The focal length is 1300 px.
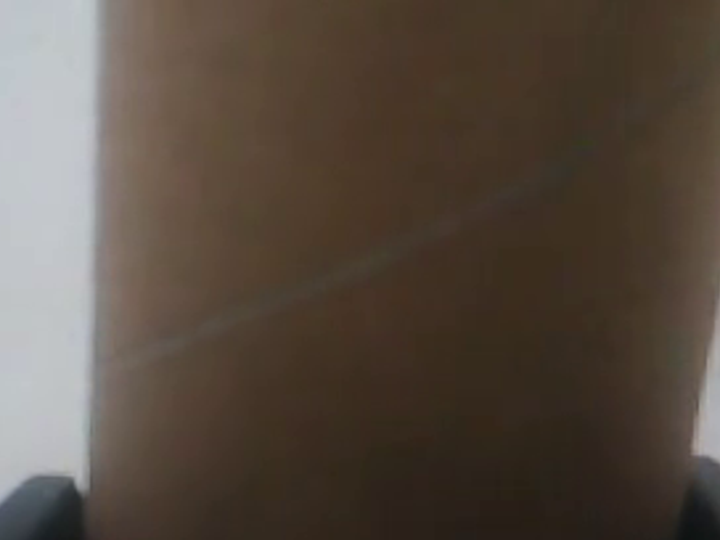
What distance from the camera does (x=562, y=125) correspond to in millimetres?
83

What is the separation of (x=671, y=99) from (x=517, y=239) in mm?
14

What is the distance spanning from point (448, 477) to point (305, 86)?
1.09 inches

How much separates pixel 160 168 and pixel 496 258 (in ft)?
0.076

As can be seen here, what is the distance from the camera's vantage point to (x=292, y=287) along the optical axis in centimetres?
8.4

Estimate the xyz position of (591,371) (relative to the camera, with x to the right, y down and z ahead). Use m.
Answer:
(0.016, 0.007, 0.089)

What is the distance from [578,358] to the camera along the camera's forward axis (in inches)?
3.47

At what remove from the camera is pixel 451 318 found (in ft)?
0.277

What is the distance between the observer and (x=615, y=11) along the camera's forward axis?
0.082 metres

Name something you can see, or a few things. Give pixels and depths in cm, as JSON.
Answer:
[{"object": "tube", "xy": [424, 226], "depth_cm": 8.3}]

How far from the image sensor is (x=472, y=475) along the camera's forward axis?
8.8cm

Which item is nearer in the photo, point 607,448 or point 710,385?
point 607,448

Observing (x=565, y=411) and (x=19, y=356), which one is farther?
(x=19, y=356)

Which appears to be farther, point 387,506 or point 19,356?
point 19,356

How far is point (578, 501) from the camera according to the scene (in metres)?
0.092

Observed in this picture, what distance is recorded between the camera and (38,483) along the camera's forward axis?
11.1 centimetres

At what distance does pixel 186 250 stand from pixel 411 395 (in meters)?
0.018

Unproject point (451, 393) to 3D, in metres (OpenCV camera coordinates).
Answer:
(0.006, 0.008, 0.086)
